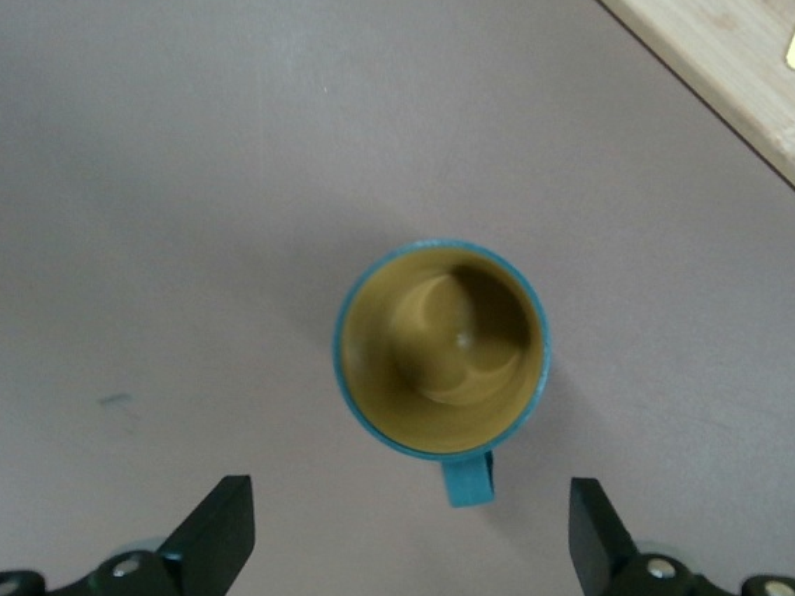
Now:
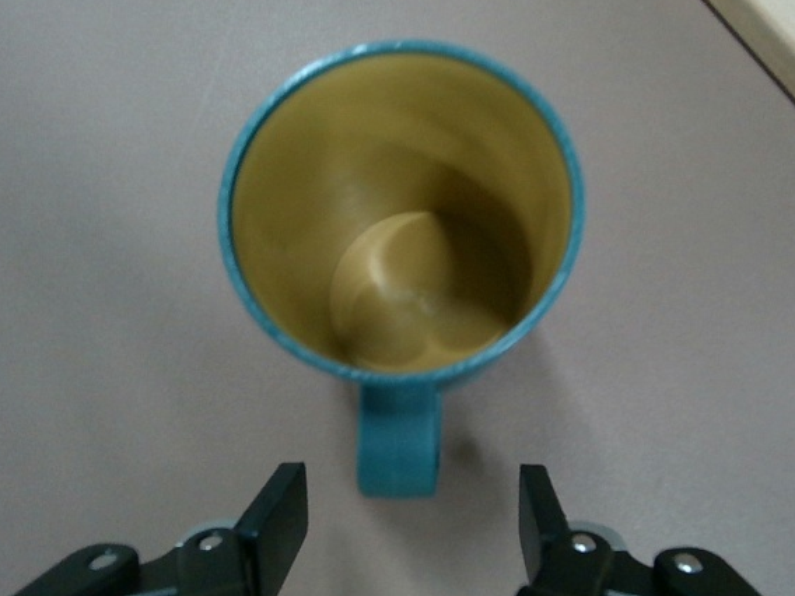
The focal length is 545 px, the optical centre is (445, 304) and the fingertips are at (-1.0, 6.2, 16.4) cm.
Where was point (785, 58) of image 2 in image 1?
[703, 86]
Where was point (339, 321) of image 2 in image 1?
[401, 361]
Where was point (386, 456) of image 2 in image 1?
[464, 499]
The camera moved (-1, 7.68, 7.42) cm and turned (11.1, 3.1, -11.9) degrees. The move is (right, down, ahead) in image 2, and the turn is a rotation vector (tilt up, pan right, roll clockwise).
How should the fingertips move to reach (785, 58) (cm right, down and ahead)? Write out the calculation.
In image 1: (703, 86)
Lens distortion: small
With the camera's turn undone = (703, 86) rotated by (-11.1, -3.1, 11.9) degrees = (683, 254)
Shift in y = 254 - 58 = 196 px
Pixels from centre = 254 - 304 = -50 px
Depth = (focal length * move down - pixels from centre * move ahead) / shift = (545 * 7.68 - (-50) * 7.42) / 196 = (4185.6 - (-371)) / 196 = 4556.6 / 196 = 23.2 cm
Right of the camera ~ 14.7 cm
Down from the camera ~ -10.7 cm
Offset = (right, down, depth) - fingertips = (14.7, -10.7, 23.2) - (-1.0, 6.2, 16.4) = (15.7, -16.9, 6.8) cm
Between the fingers? no
